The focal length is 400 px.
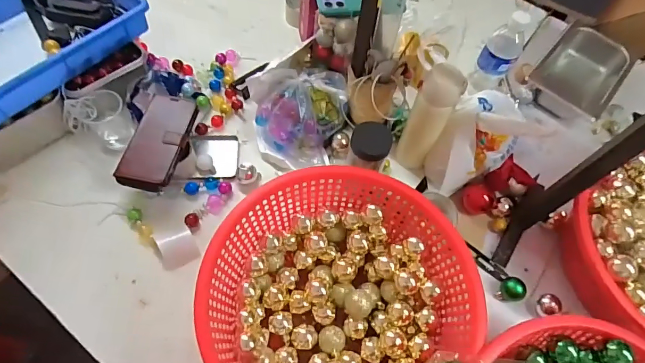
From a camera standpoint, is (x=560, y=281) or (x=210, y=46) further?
(x=210, y=46)

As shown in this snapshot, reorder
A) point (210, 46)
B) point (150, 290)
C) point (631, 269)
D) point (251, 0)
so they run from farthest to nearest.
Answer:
point (251, 0), point (210, 46), point (150, 290), point (631, 269)

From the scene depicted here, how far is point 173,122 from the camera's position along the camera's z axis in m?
0.702

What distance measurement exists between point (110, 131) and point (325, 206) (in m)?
0.444

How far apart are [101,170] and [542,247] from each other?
0.806 meters

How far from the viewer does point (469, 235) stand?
28.07 inches

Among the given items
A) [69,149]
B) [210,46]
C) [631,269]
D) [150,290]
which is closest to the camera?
[631,269]

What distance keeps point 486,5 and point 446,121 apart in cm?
57.4

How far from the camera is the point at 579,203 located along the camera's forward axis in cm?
61.7

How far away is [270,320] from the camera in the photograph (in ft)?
1.935

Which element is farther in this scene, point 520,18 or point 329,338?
point 520,18

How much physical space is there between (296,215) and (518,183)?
0.426 metres

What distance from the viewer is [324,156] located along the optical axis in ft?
2.515

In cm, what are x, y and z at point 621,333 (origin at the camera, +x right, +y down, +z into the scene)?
(39.3, 20.0, 53.0)

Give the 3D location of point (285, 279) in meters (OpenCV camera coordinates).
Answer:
(-0.057, 0.150, 0.618)

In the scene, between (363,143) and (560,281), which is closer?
(363,143)

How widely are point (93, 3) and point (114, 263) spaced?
50.3 cm

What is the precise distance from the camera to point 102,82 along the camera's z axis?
730 mm

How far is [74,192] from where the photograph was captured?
71.1 cm

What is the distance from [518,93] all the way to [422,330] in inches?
22.70

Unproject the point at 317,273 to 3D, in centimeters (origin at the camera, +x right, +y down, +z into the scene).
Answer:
(-0.7, 14.1, 61.9)

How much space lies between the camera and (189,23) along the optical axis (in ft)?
3.127

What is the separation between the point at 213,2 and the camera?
101.4cm
